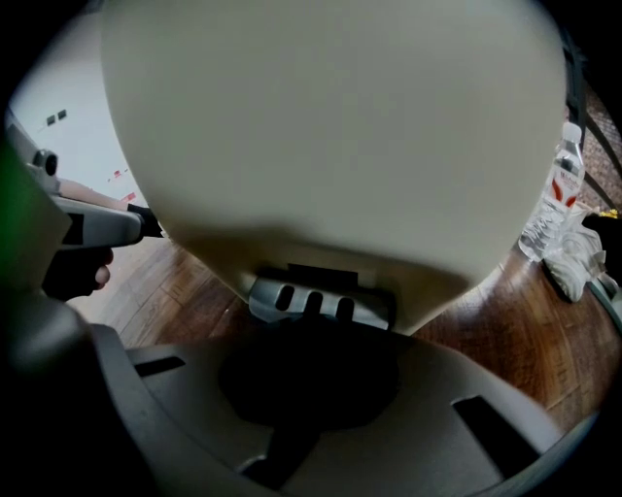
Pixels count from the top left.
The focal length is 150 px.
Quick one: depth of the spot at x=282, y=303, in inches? About 4.5 in from the camera.
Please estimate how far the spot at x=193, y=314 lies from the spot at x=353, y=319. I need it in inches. It comes to 6.8 in.
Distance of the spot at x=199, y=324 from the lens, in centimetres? Roughly 12.5 cm from the viewpoint.
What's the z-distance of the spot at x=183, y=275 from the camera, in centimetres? About 19.0 cm.
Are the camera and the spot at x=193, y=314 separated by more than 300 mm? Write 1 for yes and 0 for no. 0
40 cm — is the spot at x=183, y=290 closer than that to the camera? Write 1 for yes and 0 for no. 1
